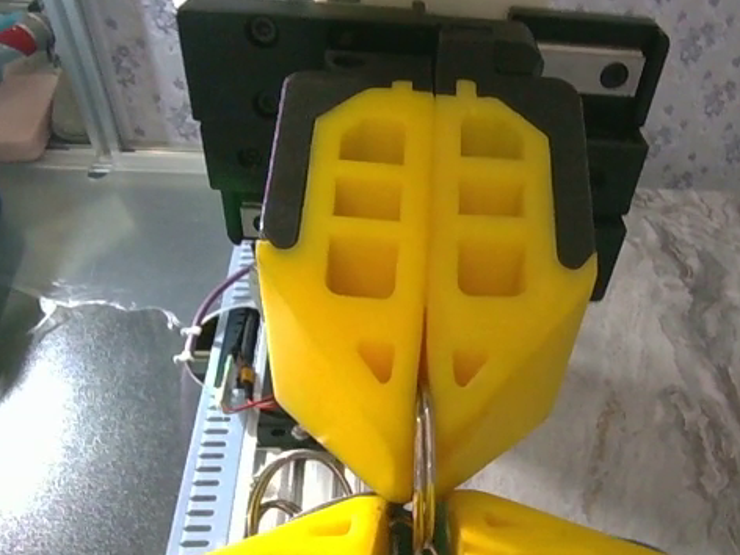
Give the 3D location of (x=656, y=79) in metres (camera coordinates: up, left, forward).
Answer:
(0.044, -0.063, 0.132)

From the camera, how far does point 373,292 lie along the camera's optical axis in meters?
0.095

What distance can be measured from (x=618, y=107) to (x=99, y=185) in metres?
0.668

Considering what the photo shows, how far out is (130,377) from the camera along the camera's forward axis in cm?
51.7

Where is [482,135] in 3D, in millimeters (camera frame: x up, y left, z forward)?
(24, -19, 104)

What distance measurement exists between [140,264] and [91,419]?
0.173 meters

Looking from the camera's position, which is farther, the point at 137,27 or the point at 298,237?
the point at 137,27

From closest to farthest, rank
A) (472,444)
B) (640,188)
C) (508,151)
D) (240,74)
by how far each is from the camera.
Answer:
(472,444) < (508,151) < (240,74) < (640,188)

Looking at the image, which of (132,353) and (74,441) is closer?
(74,441)

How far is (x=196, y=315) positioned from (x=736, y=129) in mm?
681

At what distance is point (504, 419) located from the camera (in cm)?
8.7

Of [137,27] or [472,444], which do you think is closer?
[472,444]

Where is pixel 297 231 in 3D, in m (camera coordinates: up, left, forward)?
(0.007, 0.011, 0.091)

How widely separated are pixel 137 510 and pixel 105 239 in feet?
0.980

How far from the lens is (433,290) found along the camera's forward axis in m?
0.087

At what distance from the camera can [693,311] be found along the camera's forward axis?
0.587m

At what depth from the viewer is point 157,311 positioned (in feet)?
1.862

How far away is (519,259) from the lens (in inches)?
3.59

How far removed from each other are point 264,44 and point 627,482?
1.469 feet

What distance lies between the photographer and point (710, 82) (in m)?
0.698

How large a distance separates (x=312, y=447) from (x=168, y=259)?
25.7 cm

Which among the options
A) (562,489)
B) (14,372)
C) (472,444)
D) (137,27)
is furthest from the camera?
(137,27)

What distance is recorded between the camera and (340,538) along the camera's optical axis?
0.076 m
